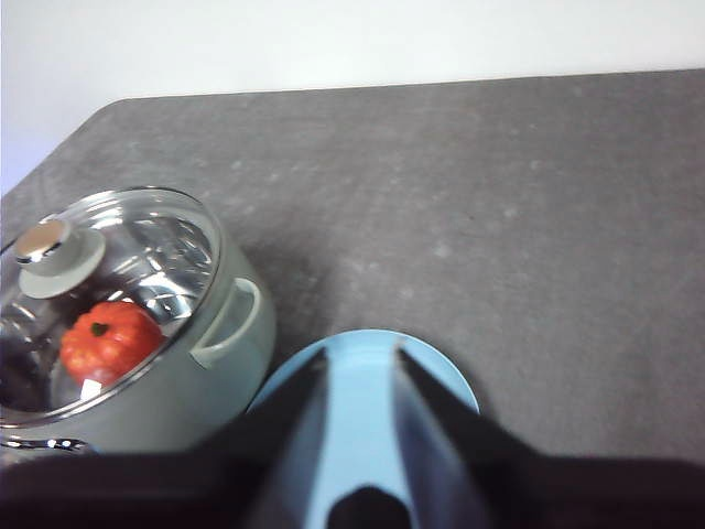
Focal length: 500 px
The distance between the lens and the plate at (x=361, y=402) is 433 millimetres.
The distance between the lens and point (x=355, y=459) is 401 millimetres.
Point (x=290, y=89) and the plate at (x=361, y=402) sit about 615 millimetres from each other.
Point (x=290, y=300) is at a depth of 535 millimetres.
